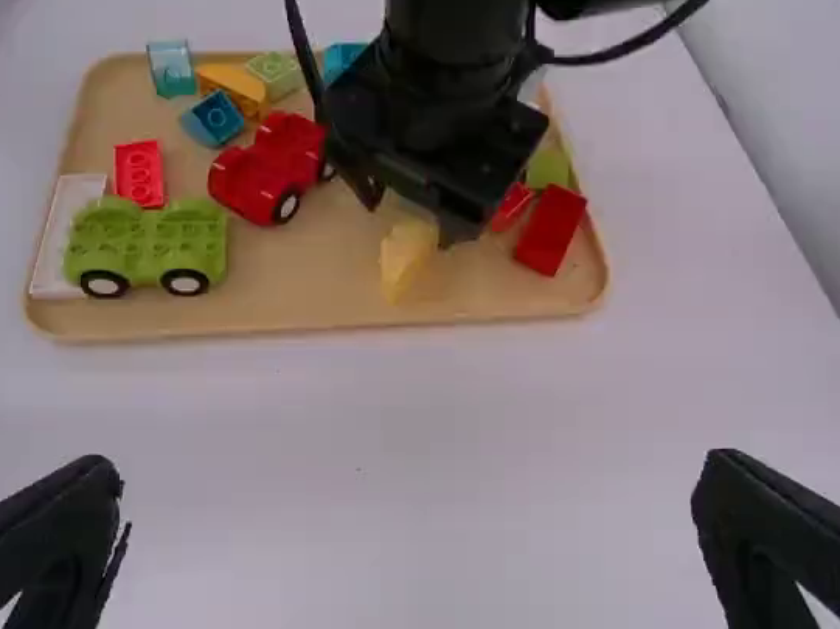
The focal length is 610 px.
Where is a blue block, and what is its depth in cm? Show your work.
Position in the image: (211, 118)
Endpoints: (192, 138), (234, 106)
Apparent size = √((234 − 192)² + (138 − 106)²) = 53 px
Physical size ≈ 4.0 cm
Depth = focal length × physical size ÷ apparent size = 610 × 4.0 ÷ 53 = 46.0 cm
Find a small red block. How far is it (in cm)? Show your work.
Position in the image: (138, 174)
Endpoints: (114, 177), (163, 173)
Apparent size = √((163 − 114)² + (177 − 173)²) = 49 px
Physical size ≈ 3.5 cm
Depth = focal length × physical size ÷ apparent size = 610 × 3.5 ÷ 49 = 43.6 cm
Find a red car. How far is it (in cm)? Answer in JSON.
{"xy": [274, 165], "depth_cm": 42.6}
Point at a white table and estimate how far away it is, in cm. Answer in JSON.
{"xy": [421, 483], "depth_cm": 34.1}
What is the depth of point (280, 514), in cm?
32.5
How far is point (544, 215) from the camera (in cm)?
42.7
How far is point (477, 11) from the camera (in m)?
0.22
